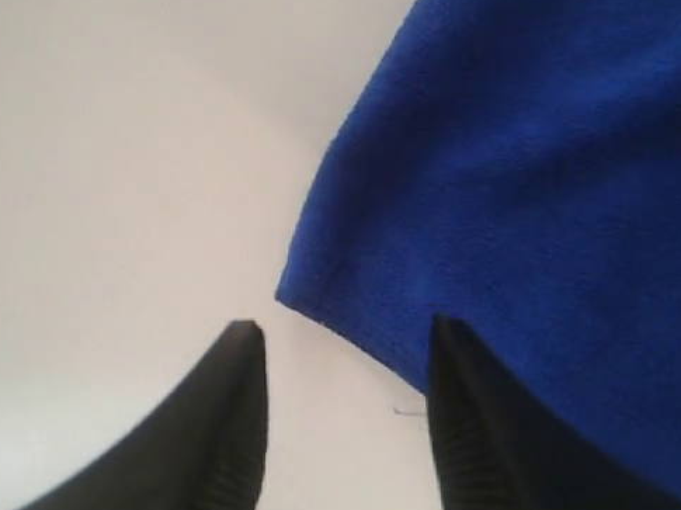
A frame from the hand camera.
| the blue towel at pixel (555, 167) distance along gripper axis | 8.7 centimetres |
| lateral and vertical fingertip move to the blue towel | right: 6.1 centimetres and up: 0.7 centimetres |
